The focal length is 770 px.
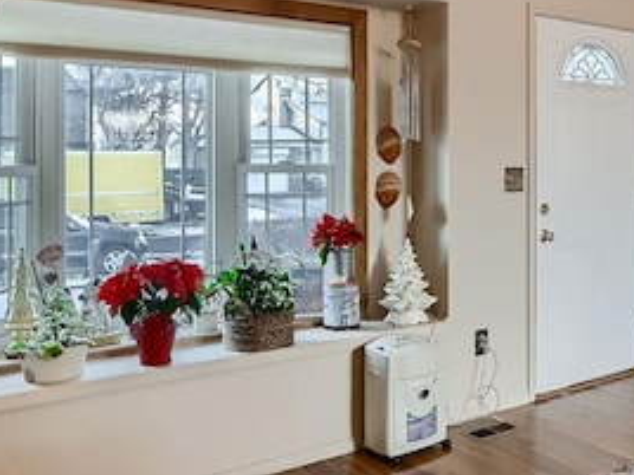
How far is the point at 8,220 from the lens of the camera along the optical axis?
3166 millimetres

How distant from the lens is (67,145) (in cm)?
324

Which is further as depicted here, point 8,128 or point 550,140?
point 550,140

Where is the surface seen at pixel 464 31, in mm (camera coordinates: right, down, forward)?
(723, -1005, 3614)

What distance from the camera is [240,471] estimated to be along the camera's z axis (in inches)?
128

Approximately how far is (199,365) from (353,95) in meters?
1.46

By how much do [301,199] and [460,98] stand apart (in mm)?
914

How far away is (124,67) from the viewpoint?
10.7 feet

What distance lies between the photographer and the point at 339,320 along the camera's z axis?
359 centimetres

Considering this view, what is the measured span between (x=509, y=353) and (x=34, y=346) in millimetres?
2215

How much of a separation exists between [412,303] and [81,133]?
1.61 metres

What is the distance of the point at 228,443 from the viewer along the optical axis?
3.21m

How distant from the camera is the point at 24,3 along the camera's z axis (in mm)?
3016

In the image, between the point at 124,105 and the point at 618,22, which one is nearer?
the point at 124,105

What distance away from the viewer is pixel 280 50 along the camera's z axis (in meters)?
3.52

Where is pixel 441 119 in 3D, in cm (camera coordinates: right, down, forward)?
(61, -58, 366)

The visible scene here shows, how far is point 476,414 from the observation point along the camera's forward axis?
12.6ft

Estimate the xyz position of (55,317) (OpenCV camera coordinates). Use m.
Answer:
(-0.92, 0.28, 2.99)

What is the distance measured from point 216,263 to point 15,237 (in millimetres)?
821

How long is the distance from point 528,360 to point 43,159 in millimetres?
2493

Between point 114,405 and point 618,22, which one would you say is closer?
point 114,405
